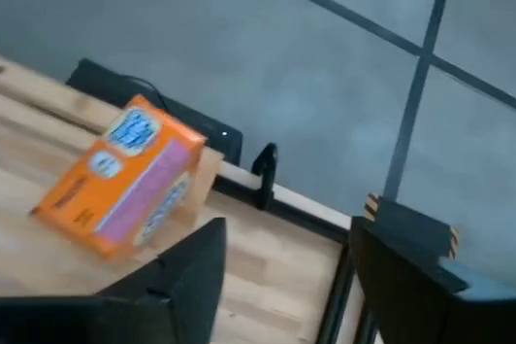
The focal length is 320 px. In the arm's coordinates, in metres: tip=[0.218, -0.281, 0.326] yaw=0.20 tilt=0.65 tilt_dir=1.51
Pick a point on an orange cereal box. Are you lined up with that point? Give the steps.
Orange cereal box: at (107, 204)
Going straight down, the gripper lands at: (237, 247)
Offset right in the picture: about -0.072 m
Offset up in the picture: about 0.013 m
Picture right, in the arm's axes = (cos(yaw), sin(yaw)) = (cos(0.20), sin(0.20)) = (0.980, 0.199)
Picture up, in the arm's axes = (-sin(yaw), cos(yaw)) = (-0.199, 0.980)
Move = offset right * picture right + offset up * picture up = -0.072 * (0.980, 0.199) + 0.013 * (-0.199, 0.980) = (-0.073, -0.002) m
New position = tip + move = (0.218, -0.281) + (-0.073, -0.002) = (0.145, -0.283) m
Length of the move = sqrt((-0.073)^2 + (-0.002)^2) = 0.073 m
Lined up (within 0.02 m)? 0.073 >= 0.02, so no
